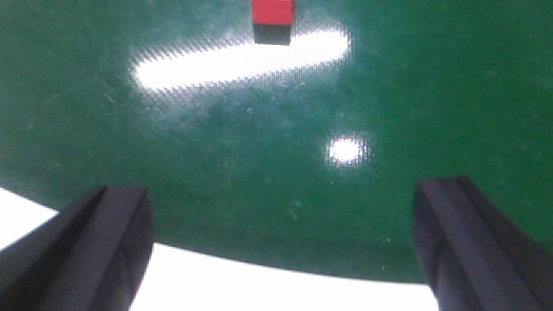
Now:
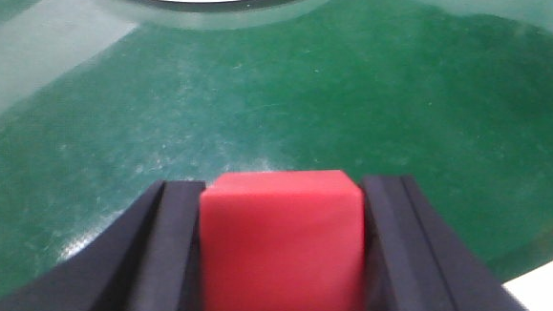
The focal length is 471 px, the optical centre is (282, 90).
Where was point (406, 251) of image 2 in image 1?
on the gripper
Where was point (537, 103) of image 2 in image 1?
out of view
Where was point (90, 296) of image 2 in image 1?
on the gripper
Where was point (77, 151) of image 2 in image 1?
[164, 0]
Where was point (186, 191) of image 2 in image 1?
on the gripper
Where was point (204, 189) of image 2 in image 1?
on the gripper
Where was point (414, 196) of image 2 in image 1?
on the gripper
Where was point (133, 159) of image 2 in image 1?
[224, 22]
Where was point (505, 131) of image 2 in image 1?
out of view
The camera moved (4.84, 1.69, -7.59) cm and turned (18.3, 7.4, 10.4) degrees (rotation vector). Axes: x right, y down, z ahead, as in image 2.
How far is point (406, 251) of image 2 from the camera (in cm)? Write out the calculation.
In image 1: it moves with the camera, so can't triangulate
Depth by eye ≈ 8.9 cm
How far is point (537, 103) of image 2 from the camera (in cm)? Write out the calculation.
In image 1: out of view, so can't triangulate
Depth by eye ≈ 51.9 cm
